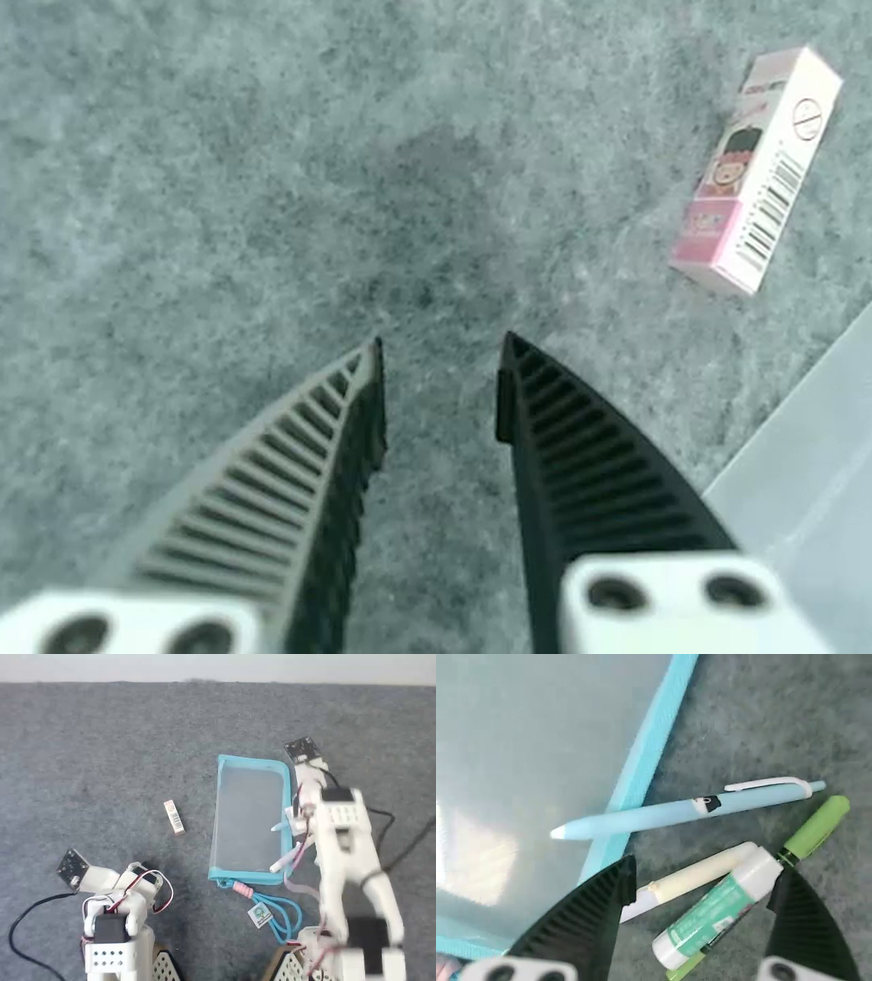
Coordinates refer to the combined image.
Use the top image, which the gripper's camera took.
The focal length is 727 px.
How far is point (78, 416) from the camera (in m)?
0.139
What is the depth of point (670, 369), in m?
0.206
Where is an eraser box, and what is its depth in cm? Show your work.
Position in the image: (758, 170)
Endpoints: (715, 150), (801, 185)
Size in the image = √((801 − 715)² + (185 − 150)²) = 93 px
True size ≈ 2.6 cm
Depth = focal length × true size ÷ size in the image = 727 × 2.6 ÷ 93 = 20.3 cm
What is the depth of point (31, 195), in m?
0.134
